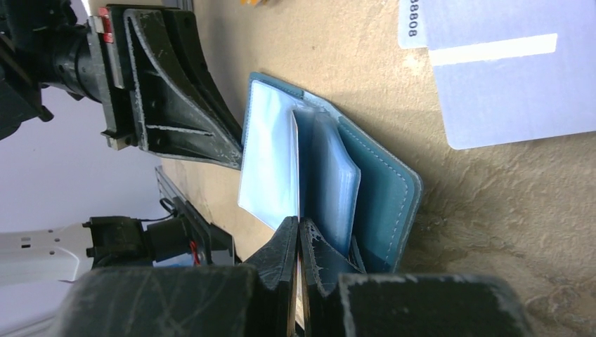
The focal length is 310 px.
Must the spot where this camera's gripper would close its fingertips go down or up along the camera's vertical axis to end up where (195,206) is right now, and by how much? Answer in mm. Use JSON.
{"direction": "down", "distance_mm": 28}

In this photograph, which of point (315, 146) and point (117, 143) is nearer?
point (315, 146)

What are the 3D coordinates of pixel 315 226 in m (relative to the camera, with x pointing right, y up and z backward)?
(0.005, -0.024, -0.136)

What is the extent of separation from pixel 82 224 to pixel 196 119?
31.4 cm

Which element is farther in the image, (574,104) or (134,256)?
(134,256)

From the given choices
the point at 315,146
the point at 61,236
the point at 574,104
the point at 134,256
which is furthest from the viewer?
the point at 134,256

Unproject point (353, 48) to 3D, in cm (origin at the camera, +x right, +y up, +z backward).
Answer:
(2.2, 5.5, -13.3)

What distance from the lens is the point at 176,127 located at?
0.222 meters

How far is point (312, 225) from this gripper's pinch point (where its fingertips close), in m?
0.022

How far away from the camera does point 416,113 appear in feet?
0.374

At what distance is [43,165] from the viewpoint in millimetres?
611

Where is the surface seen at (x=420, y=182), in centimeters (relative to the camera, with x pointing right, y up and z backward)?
(3.8, -0.3, -9.8)

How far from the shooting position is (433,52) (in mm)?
85

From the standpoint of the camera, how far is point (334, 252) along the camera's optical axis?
9.6cm

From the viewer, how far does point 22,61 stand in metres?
0.240

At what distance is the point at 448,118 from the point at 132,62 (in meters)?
0.202

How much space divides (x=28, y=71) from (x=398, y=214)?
30.5 centimetres

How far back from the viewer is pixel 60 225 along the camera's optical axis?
0.651 metres

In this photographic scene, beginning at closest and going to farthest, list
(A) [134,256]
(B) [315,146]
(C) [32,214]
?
1. (B) [315,146]
2. (A) [134,256]
3. (C) [32,214]

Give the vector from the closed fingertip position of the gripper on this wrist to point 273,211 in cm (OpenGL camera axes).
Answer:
(-1.6, 0.4, -2.7)

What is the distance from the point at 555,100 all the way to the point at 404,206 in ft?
0.162

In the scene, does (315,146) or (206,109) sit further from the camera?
(206,109)

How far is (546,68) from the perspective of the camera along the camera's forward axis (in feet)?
0.211

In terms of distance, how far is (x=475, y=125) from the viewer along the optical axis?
0.079m

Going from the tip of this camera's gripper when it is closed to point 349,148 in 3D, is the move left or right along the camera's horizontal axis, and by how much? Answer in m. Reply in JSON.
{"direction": "right", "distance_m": 0.021}

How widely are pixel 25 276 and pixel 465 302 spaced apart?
498 mm

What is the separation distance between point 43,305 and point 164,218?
416 millimetres
